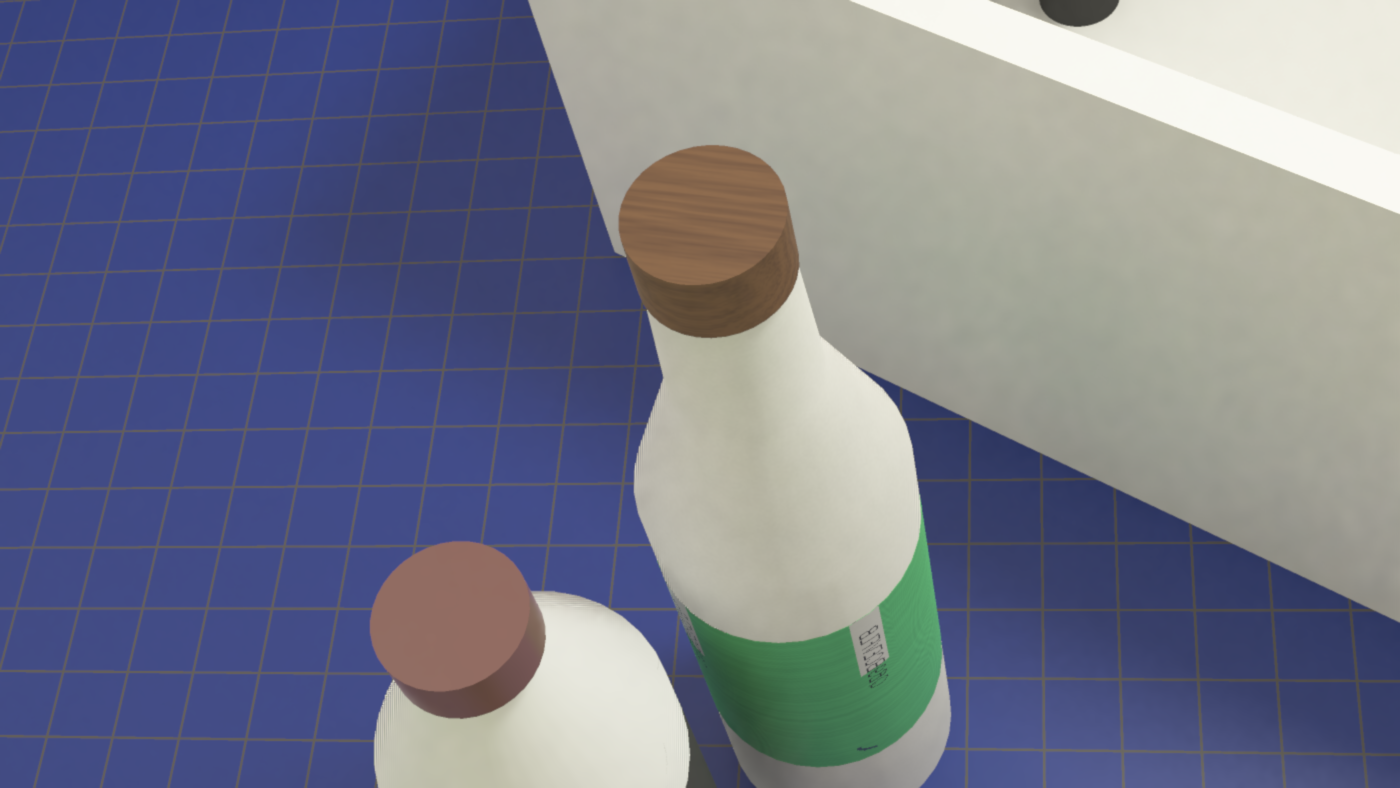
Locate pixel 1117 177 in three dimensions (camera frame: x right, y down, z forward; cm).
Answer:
(9.2, -4.8, 45.2)

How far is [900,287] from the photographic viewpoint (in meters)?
0.552

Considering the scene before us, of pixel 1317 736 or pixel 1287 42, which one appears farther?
pixel 1287 42

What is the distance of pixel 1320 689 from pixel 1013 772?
8.3 centimetres

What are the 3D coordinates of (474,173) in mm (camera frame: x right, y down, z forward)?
(-74, -72, 669)

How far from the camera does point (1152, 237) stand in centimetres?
46.3

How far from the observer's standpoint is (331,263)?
66.0 centimetres

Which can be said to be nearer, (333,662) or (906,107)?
(906,107)

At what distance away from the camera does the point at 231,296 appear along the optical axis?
66.0 centimetres

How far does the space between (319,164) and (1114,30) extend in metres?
0.263

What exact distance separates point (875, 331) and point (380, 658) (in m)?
0.246

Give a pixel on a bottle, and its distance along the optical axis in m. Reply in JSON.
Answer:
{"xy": [779, 493], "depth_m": 0.403}

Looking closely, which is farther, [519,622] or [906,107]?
[906,107]

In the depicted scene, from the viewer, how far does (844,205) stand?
0.534 metres

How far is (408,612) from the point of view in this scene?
1.231 ft

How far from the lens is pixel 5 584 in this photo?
0.617 m

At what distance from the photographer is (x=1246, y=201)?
43.2 centimetres

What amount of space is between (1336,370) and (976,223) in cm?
9.3
